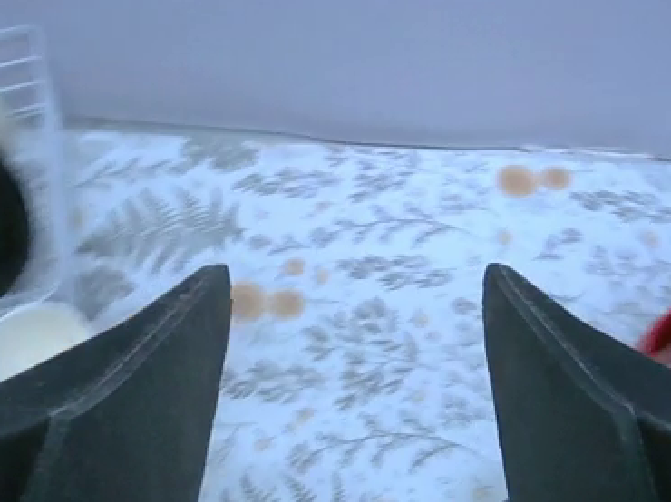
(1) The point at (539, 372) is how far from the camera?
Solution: roughly 9.9 cm
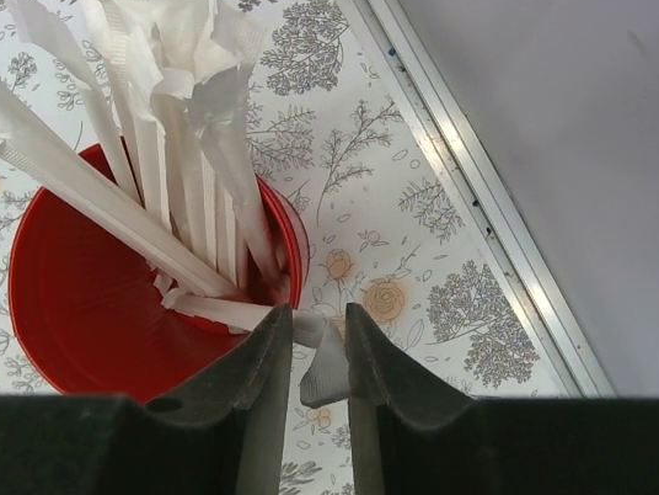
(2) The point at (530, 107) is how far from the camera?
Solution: roughly 26.5 cm
